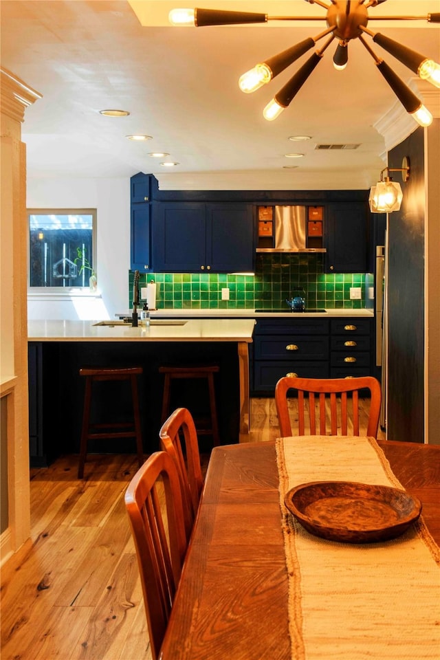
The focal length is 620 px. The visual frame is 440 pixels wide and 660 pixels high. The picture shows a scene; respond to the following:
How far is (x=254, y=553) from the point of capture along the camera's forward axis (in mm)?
1361

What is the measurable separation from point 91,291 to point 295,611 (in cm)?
640

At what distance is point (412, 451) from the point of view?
7.02 feet

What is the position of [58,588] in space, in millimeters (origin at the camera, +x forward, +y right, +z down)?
(2641, -693, 1105)

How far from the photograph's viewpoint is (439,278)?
3.36 m

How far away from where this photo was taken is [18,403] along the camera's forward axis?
9.87 feet

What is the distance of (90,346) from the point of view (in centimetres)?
453

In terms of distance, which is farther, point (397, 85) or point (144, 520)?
point (397, 85)

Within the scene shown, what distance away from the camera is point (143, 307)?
7086mm

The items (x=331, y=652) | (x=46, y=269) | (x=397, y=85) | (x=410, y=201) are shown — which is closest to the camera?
(x=331, y=652)

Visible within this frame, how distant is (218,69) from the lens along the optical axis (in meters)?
3.09

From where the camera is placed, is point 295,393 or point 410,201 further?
point 295,393

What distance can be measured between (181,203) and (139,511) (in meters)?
5.88

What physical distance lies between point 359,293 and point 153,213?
2544mm

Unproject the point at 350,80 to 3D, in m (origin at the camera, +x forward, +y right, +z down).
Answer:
(3.27, 0.69, -1.32)

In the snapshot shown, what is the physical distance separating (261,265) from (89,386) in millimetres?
3617

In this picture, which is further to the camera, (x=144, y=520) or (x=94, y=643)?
(x=94, y=643)

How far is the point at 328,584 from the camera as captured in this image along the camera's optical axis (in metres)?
1.20

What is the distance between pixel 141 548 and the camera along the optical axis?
3.94ft

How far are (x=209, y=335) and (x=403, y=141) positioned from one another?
5.75 feet

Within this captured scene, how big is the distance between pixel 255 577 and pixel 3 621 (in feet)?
5.16

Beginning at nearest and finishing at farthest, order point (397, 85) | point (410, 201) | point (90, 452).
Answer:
point (397, 85), point (410, 201), point (90, 452)

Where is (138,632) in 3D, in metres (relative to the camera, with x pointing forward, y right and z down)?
(2.30, -0.30, 1.13)
